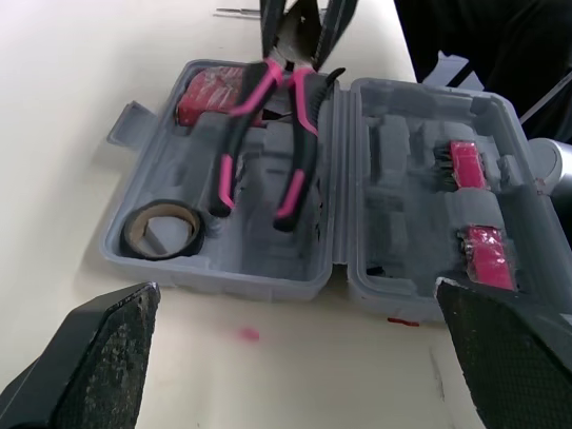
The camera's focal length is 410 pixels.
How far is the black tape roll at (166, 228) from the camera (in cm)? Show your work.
True size ≈ 4.2 cm
Endpoints: (121, 236), (203, 223)
Size in the image = √((203 − 121)² + (236 − 223)²) = 83 px
Distance from the camera = focal length × true size / size in the image = 410 × 4.2 / 83 = 20.7 cm
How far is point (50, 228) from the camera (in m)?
0.22
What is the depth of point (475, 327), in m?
0.08
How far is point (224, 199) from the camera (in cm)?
21.3
